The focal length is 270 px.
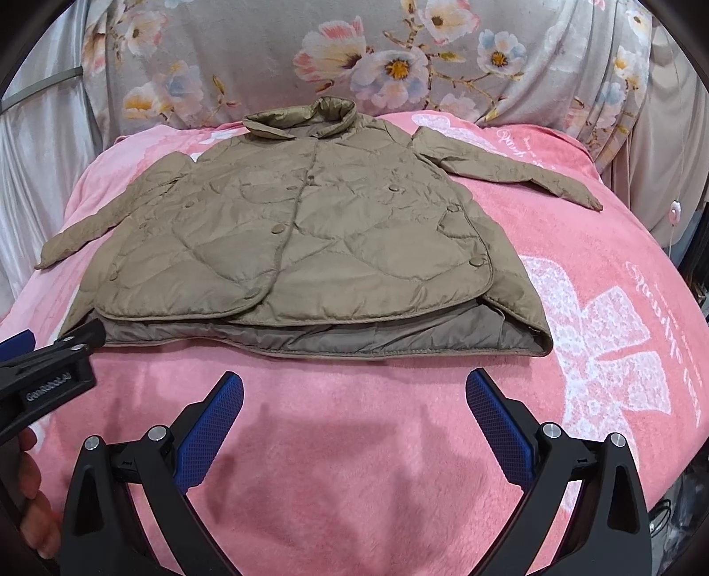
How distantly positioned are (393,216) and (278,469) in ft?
0.764

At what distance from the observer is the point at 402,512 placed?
4.58 inches

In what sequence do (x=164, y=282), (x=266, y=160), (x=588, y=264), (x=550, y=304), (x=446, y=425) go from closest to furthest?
1. (x=446, y=425)
2. (x=164, y=282)
3. (x=550, y=304)
4. (x=588, y=264)
5. (x=266, y=160)

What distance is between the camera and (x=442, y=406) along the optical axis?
161 millimetres

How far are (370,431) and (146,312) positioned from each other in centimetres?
18.6

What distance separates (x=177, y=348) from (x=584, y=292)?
1.340 ft

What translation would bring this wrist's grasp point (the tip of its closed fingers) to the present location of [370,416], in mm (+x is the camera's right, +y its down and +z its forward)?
(7, 38, 29)

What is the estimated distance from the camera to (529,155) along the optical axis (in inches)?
22.71

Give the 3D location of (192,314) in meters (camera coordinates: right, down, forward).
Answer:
(-0.115, 0.013, 0.168)

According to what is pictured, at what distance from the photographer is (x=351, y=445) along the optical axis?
0.145 meters

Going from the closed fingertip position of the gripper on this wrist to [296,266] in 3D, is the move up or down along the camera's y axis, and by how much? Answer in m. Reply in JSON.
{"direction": "up", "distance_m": 0.059}

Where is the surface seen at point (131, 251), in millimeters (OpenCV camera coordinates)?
(-268, -53, 243)

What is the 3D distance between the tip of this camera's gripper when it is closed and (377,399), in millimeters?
48

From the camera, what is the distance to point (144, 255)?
228 millimetres

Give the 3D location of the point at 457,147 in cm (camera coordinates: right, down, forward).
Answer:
(19.0, -28.1, 43.9)

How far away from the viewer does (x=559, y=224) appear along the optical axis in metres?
0.328

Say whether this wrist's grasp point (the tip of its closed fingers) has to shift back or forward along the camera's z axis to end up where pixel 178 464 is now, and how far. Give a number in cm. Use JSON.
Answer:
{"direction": "back", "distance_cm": 7.6}

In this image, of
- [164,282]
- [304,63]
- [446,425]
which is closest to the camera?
[446,425]

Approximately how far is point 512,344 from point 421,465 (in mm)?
96

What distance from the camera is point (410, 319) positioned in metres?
0.176

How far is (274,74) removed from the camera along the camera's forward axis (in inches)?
19.64

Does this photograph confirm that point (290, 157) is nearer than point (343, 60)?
Yes

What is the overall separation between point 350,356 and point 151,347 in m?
0.177

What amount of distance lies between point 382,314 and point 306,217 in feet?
0.451

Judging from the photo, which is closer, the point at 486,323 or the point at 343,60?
the point at 486,323

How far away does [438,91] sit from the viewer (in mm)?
595

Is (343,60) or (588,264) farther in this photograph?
(343,60)
